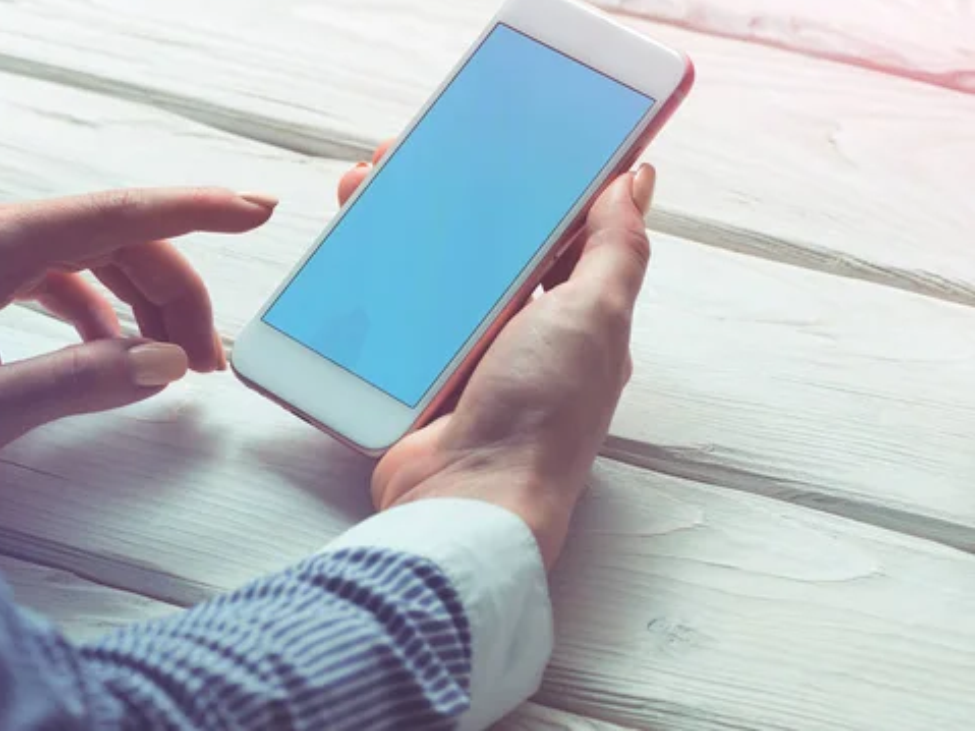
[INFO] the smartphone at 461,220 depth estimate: 596 mm.
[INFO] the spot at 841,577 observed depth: 562 mm.
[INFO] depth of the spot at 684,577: 564 mm.
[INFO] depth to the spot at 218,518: 576 mm.
